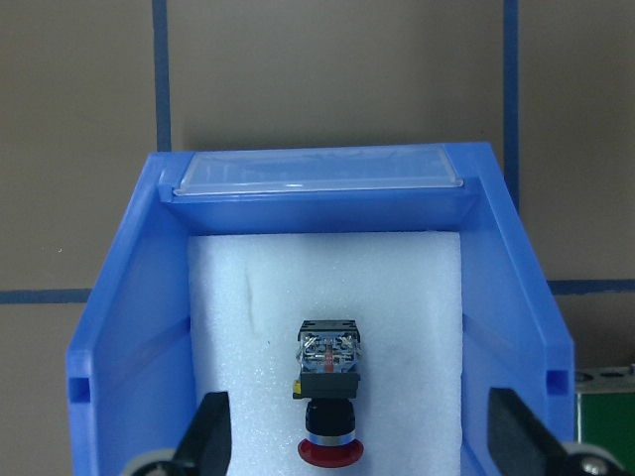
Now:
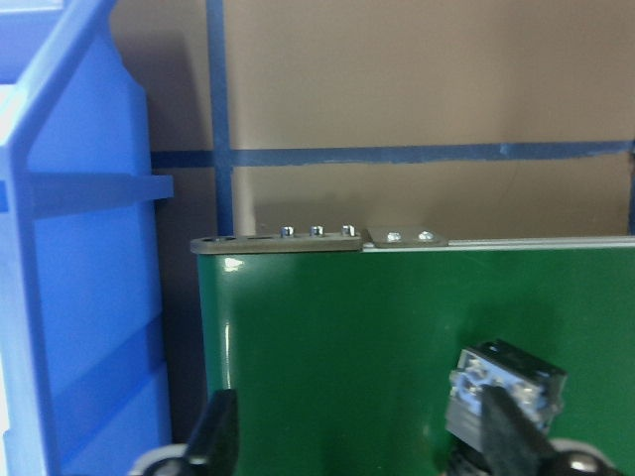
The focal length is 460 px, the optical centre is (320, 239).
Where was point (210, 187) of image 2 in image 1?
hidden
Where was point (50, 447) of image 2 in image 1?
out of view
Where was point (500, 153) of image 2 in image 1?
out of view
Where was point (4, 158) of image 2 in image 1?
[572, 352]
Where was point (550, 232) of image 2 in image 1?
out of view
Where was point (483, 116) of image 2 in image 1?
out of view
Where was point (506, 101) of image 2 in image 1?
out of view
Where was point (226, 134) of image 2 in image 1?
hidden
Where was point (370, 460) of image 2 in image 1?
out of view
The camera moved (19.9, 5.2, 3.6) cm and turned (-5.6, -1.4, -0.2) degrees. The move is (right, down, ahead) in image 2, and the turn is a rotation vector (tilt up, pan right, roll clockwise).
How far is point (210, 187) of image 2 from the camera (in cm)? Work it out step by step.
Same point in image 1: hidden, so can't triangulate
Estimated depth ≈ 28.0 cm
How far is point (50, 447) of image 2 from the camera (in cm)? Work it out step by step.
Same point in image 1: out of view, so can't triangulate
Estimated depth ≈ 15.9 cm
